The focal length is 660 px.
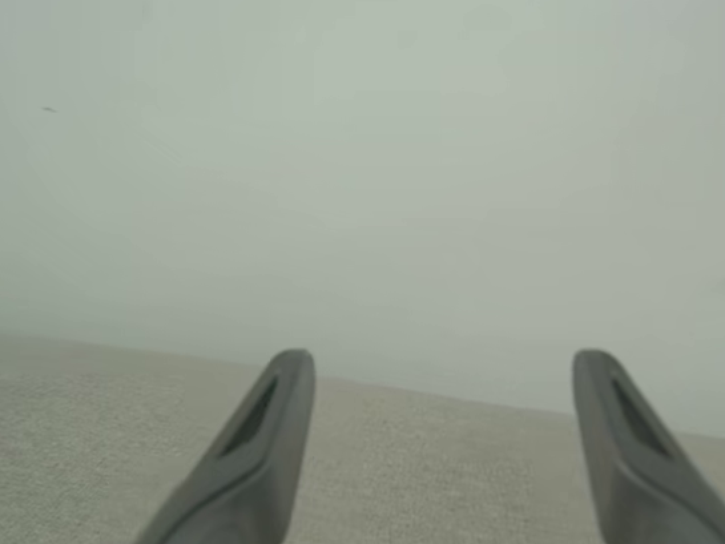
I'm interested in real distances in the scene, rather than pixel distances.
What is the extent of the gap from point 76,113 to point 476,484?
0.531 meters

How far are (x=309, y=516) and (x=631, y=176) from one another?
38.6cm

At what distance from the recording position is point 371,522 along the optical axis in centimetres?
32.3

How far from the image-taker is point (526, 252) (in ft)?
1.897

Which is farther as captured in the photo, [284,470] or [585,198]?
[585,198]

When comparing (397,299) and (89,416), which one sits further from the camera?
(397,299)

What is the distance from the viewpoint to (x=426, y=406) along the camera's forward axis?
0.457 metres

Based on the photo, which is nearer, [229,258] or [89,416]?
[89,416]

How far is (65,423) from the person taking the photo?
1.352 ft

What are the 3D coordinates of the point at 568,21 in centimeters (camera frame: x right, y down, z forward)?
(16.4, -19.8, 51.7)

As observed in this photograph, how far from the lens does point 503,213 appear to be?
57.4 centimetres

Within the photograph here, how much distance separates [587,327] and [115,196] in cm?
47.7

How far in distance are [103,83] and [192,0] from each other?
120 millimetres

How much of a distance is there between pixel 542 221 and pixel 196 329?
0.371 metres

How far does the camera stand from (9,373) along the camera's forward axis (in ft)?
1.587

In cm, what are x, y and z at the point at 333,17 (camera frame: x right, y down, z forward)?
(-2.2, -21.2, 57.0)

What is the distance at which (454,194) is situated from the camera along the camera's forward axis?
0.582m

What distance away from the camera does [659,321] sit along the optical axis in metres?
0.560

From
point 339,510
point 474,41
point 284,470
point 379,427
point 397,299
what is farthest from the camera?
point 397,299

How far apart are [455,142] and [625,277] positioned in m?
0.191

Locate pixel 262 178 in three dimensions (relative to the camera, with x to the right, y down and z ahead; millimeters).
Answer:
(-90, -86, 630)

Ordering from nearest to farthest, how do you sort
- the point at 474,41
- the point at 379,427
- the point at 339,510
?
the point at 339,510 → the point at 379,427 → the point at 474,41

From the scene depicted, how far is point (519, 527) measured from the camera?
12.58 inches
